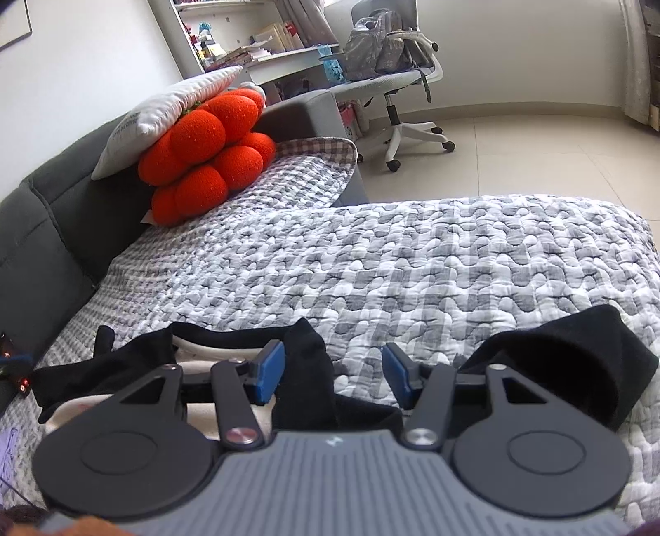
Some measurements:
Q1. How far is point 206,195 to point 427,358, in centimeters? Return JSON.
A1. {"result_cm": 60.3}

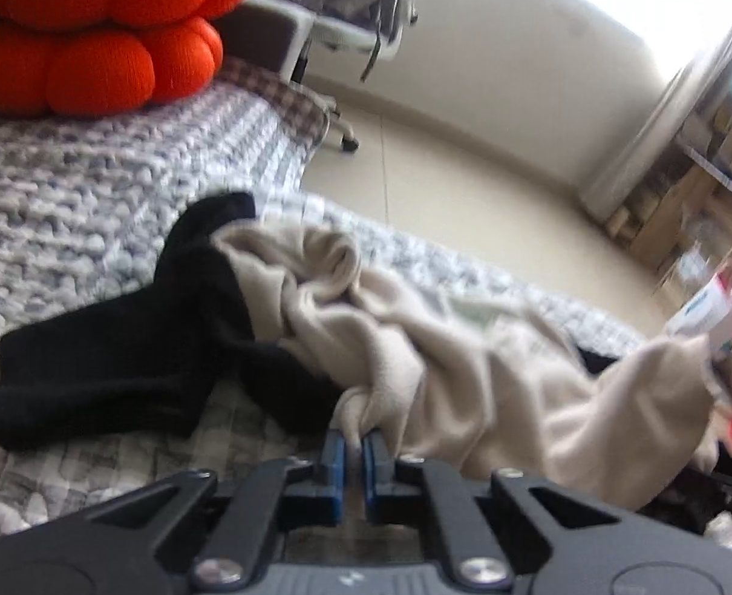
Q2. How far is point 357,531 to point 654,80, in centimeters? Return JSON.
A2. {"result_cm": 274.7}

